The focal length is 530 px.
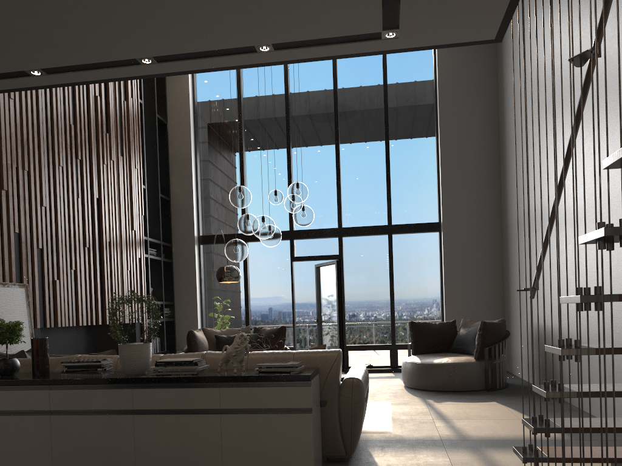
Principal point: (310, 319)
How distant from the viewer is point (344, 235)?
9.21m

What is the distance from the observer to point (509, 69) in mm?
7847

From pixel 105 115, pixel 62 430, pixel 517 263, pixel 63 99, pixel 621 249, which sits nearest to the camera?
pixel 62 430

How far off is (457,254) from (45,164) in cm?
614

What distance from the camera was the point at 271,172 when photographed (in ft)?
31.1

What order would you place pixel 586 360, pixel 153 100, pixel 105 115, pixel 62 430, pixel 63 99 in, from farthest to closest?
pixel 153 100 > pixel 105 115 > pixel 63 99 > pixel 586 360 > pixel 62 430

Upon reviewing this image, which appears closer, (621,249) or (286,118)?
(621,249)

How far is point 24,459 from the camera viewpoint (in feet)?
11.5

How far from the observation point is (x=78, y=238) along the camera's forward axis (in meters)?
6.27

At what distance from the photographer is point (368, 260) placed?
927cm

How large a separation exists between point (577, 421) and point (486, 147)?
690cm

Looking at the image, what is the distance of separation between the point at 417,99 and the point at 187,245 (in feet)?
15.5

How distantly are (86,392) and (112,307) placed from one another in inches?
22.8

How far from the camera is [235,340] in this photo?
3.44m

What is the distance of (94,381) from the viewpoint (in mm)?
3411

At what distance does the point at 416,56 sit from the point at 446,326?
4.78m

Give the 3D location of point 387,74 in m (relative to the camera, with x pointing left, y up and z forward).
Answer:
(-1.31, 4.22, 9.16)

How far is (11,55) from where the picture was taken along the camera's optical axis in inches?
123

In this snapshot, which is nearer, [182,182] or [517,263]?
[517,263]

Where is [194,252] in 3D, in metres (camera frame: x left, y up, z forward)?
(2.07, 1.20, 9.43)

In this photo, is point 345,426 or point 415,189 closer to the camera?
point 345,426

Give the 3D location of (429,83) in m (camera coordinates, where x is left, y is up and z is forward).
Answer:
(-2.01, 4.03, 9.07)

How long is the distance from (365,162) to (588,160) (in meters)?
4.75
